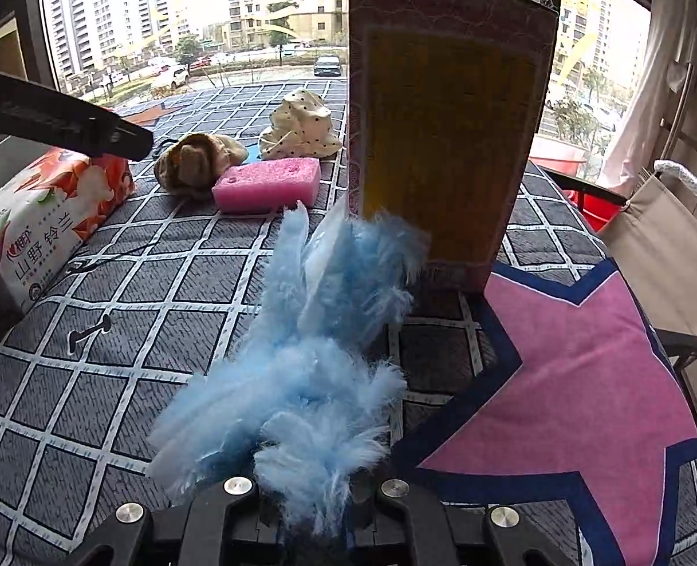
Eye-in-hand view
Along the viewing direction, how far away is the surface at <348, 505>? 72 mm.
When you look at this picture and think about how far things are from the camera, which would you say is nearer, the surface at <505, 265> or the surface at <482, 69>? The surface at <482, 69>.
Give me the range from the camera to the surface at <329, 426>. 81 mm.
Let me check the distance from the surface at <505, 265> to the surface at <348, 505>. 168 mm.
